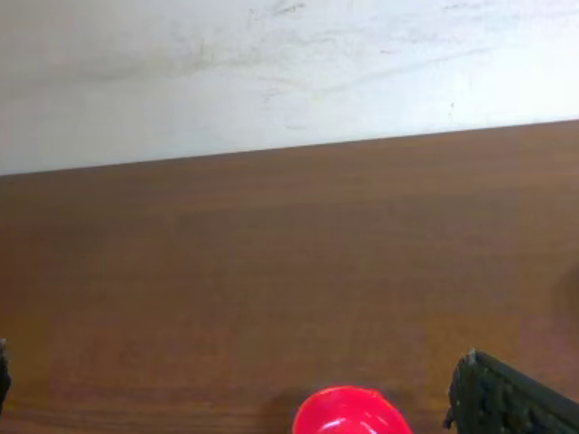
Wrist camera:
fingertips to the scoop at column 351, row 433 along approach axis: 10.7 cm.
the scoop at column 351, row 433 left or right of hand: Right.
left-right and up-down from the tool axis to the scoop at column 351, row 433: Right: 6.3 cm; down: 15.4 cm.
